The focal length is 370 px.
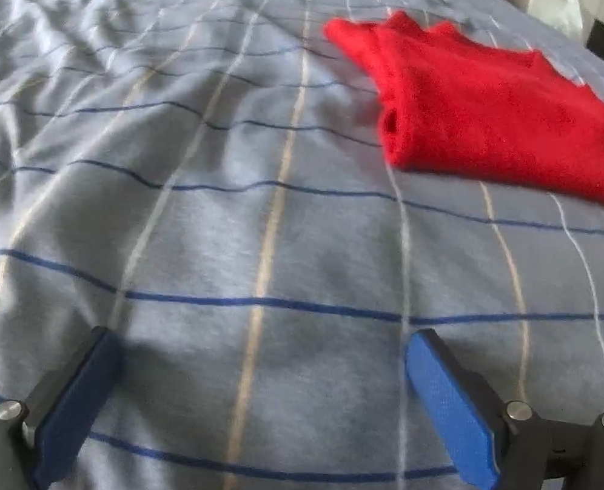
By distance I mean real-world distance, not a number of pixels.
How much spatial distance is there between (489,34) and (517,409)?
1.572ft

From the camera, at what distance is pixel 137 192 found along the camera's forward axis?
0.448 ft

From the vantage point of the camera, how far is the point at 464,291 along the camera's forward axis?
12.4 cm

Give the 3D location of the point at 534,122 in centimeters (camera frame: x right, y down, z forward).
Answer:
(16.4, -8.2, 21.4)

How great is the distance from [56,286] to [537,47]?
633mm

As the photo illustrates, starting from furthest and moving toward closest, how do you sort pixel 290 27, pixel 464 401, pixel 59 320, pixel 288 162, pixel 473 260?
pixel 290 27 > pixel 288 162 > pixel 473 260 > pixel 59 320 > pixel 464 401

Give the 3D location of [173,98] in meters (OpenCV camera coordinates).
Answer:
(-0.068, -0.078, 0.181)

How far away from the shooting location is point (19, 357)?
0.290 ft

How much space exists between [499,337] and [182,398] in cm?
10.4

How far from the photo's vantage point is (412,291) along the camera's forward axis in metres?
0.121

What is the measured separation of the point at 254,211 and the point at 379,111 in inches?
4.47

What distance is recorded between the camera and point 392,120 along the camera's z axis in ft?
0.620

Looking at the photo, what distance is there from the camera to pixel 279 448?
0.301ft

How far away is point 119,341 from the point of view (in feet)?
0.322

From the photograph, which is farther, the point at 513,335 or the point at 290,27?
the point at 290,27

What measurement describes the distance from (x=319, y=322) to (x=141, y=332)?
0.054m

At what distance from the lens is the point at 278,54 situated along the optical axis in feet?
0.801

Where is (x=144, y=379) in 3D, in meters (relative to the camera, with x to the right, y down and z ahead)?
(-0.044, 0.039, 0.096)

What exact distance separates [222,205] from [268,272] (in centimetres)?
3.4

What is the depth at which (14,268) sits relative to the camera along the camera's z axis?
10.7 cm

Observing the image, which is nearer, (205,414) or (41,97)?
(205,414)

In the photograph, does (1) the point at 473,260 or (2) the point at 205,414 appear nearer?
(2) the point at 205,414

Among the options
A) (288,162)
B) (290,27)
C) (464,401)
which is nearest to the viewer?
(464,401)
